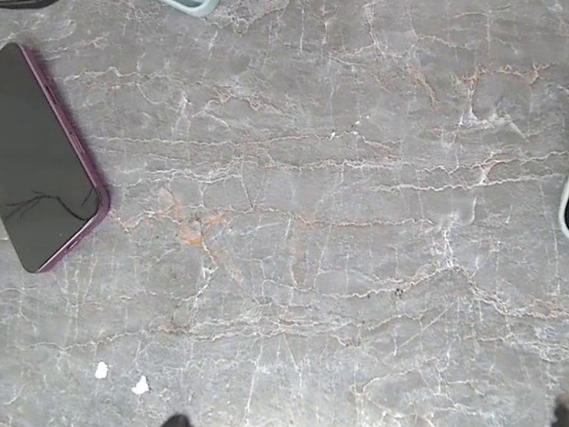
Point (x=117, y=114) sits 366 millimetres from the camera.
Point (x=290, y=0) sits 318 millimetres from the camera.
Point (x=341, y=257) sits 292 millimetres from the camera.
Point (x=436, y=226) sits 271 millimetres from the camera.
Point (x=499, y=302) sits 255 millimetres from the camera.
